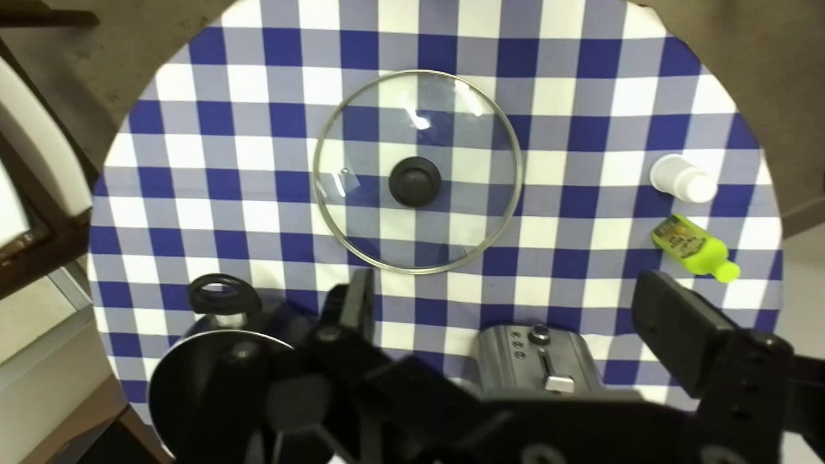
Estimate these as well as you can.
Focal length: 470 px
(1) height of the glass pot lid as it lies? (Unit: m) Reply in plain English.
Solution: Its top is 0.043 meters up.
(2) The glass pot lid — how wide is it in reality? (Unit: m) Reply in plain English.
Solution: 0.255 meters
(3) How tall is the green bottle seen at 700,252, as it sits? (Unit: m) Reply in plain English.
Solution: It's 0.116 meters tall.
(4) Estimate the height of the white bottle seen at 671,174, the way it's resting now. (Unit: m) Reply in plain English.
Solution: Its top is 0.073 meters up.
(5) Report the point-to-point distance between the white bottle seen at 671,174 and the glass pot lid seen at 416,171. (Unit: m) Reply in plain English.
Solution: Best guess: 0.277 meters.
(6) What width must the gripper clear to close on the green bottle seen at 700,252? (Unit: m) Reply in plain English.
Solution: Best guess: 0.044 meters.
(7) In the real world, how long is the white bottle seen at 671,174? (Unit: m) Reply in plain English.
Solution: My estimate is 0.073 meters.
